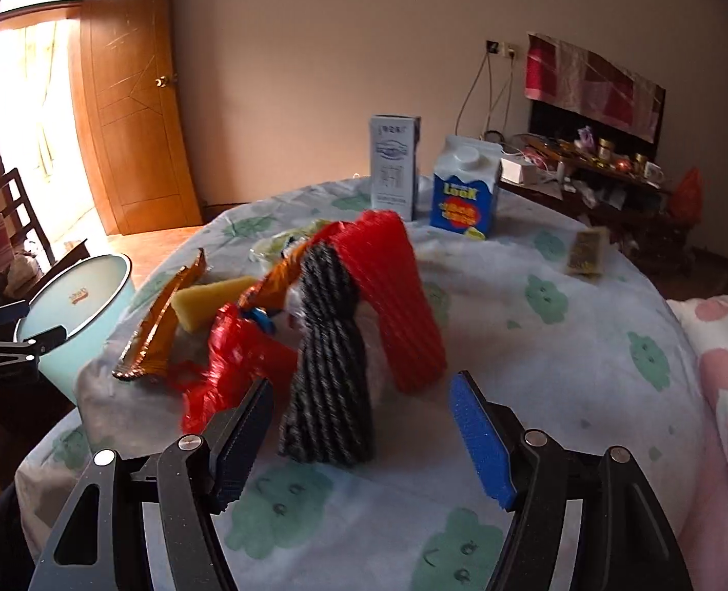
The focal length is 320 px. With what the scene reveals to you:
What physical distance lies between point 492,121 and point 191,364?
173.8cm

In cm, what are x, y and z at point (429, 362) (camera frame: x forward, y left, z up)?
(18.3, -3.9, -3.9)

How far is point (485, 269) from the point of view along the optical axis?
298mm

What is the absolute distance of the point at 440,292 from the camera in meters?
0.270

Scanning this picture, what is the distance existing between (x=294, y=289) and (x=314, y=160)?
1.622m

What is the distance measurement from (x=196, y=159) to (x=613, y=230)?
2418mm

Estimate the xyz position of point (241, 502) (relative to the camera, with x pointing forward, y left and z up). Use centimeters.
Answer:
(12.7, 6.1, -10.5)

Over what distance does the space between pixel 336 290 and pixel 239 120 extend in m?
1.776

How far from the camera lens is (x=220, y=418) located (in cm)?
8.4

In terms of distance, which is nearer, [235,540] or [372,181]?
[235,540]

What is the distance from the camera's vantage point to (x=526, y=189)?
1127 mm

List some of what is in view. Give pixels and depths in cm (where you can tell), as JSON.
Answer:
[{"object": "black ribbed mesh sleeve", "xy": [330, 372]}, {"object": "yellow sponge", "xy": [210, 296], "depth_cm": 22.1}, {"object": "red plastic bag", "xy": [233, 362], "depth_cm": 16.6}, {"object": "table", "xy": [543, 372], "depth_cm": 19.5}, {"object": "red mesh sleeve", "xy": [394, 296]}]

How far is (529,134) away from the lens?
1.352m

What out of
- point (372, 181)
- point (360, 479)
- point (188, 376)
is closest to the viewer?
point (360, 479)

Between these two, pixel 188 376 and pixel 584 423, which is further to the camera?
pixel 188 376

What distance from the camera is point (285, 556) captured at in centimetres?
10.5

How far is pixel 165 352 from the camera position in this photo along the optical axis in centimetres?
18.7

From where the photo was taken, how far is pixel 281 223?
14.77 inches
